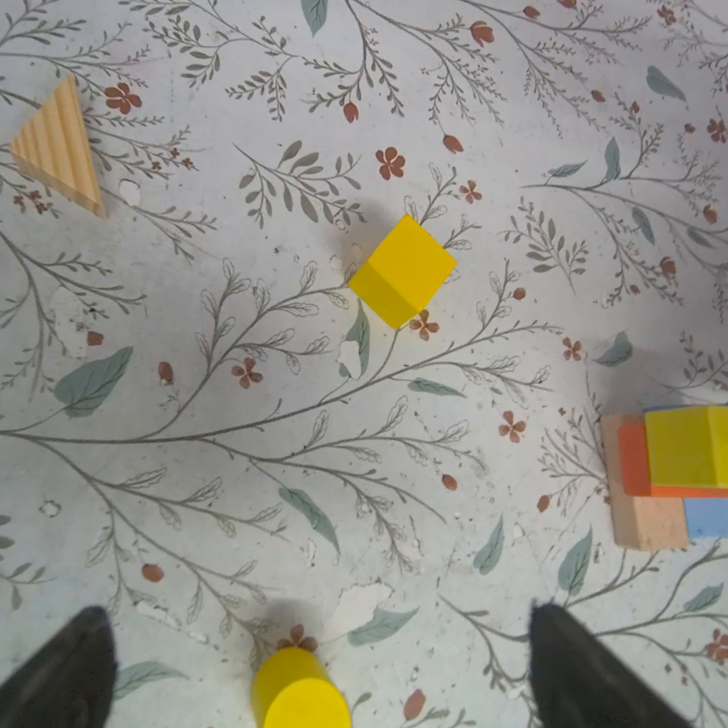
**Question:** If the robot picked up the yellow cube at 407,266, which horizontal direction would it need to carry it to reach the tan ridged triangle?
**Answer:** Left

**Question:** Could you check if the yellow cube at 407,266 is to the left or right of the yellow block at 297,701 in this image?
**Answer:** Right

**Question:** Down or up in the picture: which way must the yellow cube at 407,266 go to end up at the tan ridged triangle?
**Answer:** Up

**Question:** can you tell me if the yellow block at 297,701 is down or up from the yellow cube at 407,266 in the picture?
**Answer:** Down

